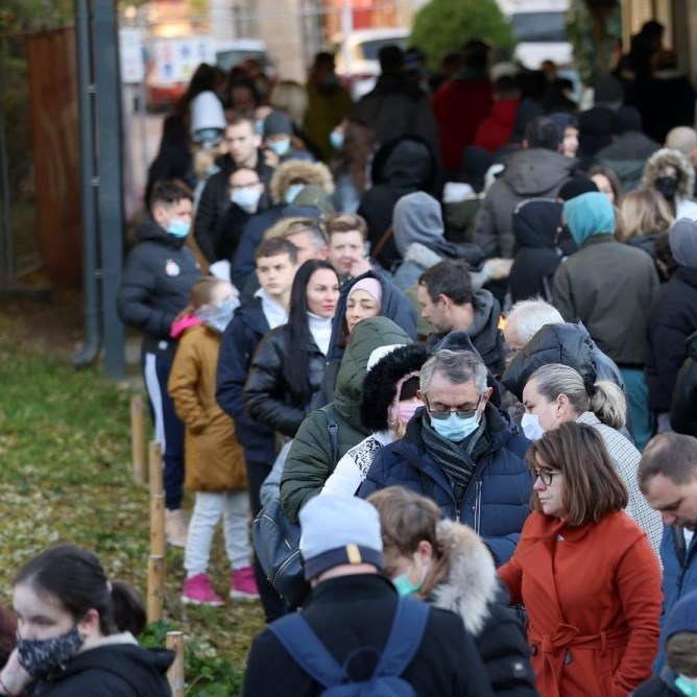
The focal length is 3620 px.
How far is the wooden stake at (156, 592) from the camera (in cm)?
1812.5
